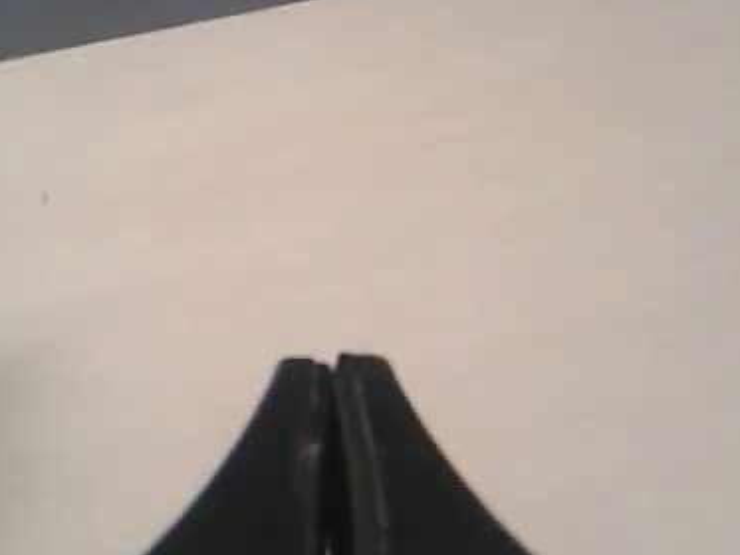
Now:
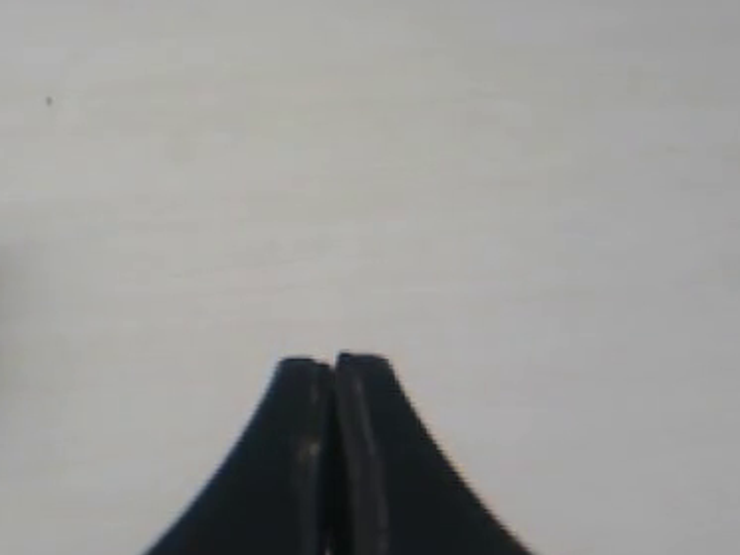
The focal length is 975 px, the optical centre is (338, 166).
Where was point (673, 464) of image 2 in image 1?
[697, 495]
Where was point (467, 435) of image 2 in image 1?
[484, 489]
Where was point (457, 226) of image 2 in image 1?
[456, 273]
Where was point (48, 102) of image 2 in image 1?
[43, 198]
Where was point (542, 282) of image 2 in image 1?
[547, 320]
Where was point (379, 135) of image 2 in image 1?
[371, 190]
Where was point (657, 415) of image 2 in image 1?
[676, 444]
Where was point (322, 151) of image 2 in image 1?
[316, 213]
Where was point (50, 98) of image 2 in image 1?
[45, 194]
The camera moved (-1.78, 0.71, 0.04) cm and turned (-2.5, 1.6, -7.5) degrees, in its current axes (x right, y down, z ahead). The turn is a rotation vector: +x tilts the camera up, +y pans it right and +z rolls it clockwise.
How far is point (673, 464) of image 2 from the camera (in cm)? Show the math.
Match in image 1: (697, 495)
Lens distortion: small
With the camera's turn undone = (697, 495) rotated by (2.5, -1.6, 7.5) degrees = (620, 487)
Disparity in x = 620 - 673 = -53 px
Pixels from centre = 620 - 338 = 282 px
Depth = (focal length * move right - pixels from centre * move ahead) / disparity = (975 * (-1.78) - 282 * 0.04) / (-53) = (-1735.5 - 11.28) / (-53) = -1746.78 / (-53) = 33.0 cm
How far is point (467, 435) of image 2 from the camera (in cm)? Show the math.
Match in image 1: (484, 489)
Lens distortion: small
With the camera's turn undone = (484, 489) rotated by (2.5, -1.6, 7.5) degrees = (415, 456)
Disparity in x = 415 - 467 = -52 px
Pixels from centre = 415 - 338 = 77 px
Depth = (focal length * move right - pixels from centre * move ahead) / disparity = (975 * (-1.78) - 77 * 0.04) / (-52) = (-1735.5 - 3.08) / (-52) = -1738.58 / (-52) = 33.4 cm
